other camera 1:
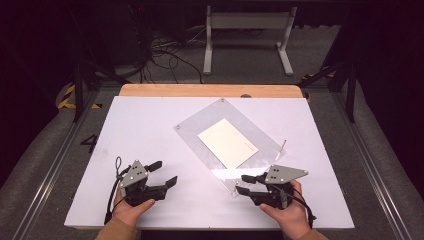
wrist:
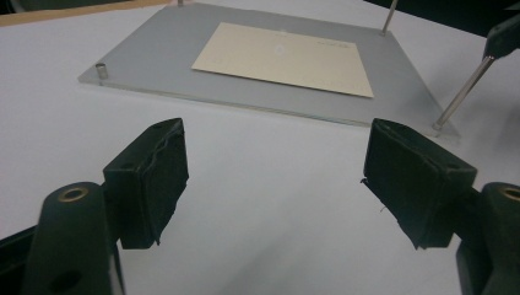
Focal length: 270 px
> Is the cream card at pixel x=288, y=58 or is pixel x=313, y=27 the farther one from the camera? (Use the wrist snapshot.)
Pixel x=313, y=27
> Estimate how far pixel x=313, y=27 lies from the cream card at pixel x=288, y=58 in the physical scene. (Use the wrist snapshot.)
Roughly 12.3 centimeters
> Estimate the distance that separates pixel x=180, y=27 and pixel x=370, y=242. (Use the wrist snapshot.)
Roughly 33.0 centimeters
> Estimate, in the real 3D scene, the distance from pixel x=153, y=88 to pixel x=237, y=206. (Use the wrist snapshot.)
Roughly 14.5 centimeters
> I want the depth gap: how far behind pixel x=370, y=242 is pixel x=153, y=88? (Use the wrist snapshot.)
Roughly 8.8 centimeters
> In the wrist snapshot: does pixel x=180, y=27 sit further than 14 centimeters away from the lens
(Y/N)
Y
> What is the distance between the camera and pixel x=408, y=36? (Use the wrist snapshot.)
Roughly 42.1 centimeters
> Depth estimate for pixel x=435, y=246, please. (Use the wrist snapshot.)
Roughly 7.9 centimeters
